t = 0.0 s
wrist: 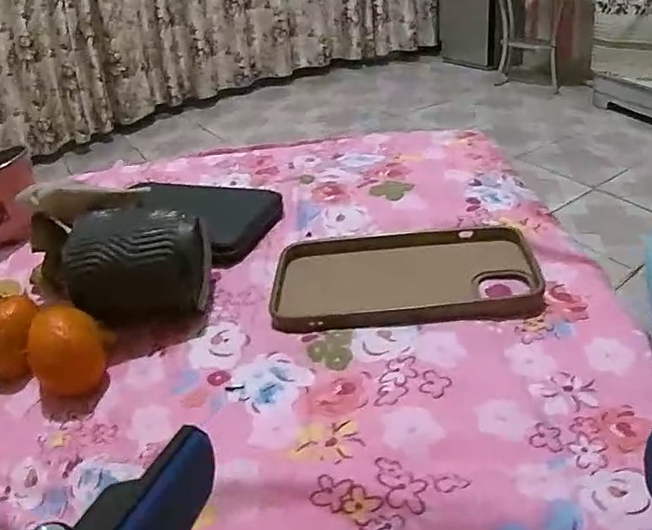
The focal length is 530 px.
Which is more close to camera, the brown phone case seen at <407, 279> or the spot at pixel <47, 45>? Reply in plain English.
It looks like the brown phone case seen at <407, 279> is nearer.

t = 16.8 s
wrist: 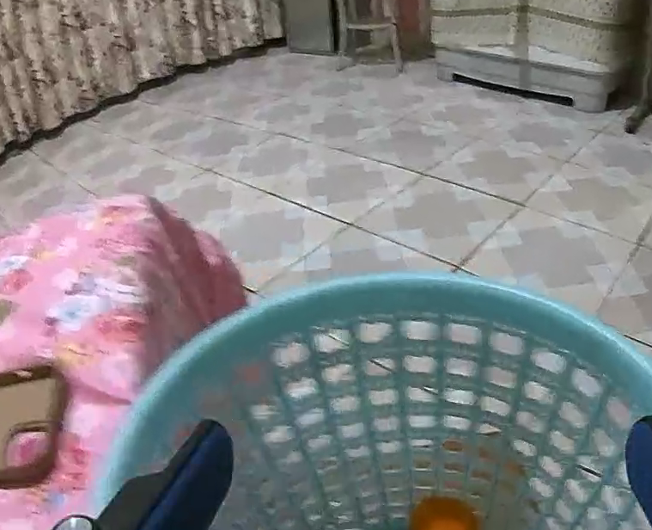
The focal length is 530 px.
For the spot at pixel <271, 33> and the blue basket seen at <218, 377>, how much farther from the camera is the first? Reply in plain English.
I'd say 102.0 in.

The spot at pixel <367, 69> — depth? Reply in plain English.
I'd estimate 91.0 in.

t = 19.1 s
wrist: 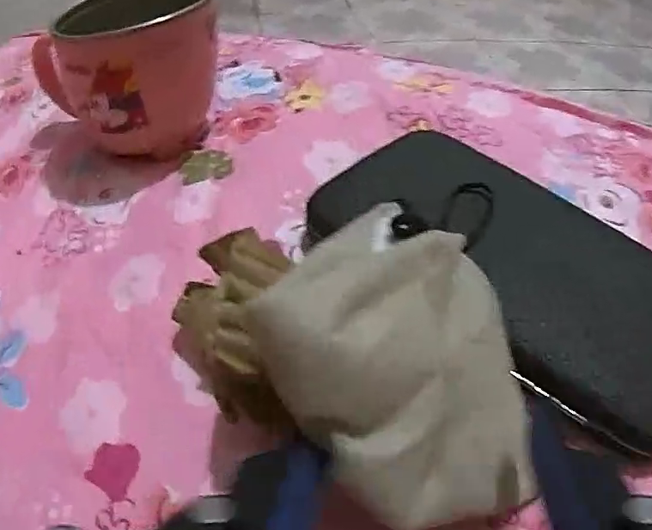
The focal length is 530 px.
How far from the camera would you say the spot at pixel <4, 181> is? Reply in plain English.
About 9.3 in from the camera.

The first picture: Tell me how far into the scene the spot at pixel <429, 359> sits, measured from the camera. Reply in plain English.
Somewhere near 9.5 in.

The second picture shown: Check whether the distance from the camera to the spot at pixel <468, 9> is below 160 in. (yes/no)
Yes.

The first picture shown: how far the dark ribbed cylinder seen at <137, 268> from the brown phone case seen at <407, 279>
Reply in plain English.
Around 5.8 in.

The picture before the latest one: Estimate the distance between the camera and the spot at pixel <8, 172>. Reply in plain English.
Roughly 78.6 in from the viewpoint.

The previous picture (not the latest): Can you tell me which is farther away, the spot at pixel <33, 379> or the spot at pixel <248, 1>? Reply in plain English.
the spot at pixel <248, 1>

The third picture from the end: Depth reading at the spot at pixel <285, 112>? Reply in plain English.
I'd say 87.5 in.

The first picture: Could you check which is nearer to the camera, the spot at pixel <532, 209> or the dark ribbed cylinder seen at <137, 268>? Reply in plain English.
The dark ribbed cylinder seen at <137, 268> is in front.

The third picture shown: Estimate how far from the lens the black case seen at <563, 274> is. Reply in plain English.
6.5 in.

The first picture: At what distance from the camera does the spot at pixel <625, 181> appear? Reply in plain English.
Looks like 53.9 in.

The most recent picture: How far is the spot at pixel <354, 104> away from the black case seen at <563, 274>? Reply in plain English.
approx 5.5 in

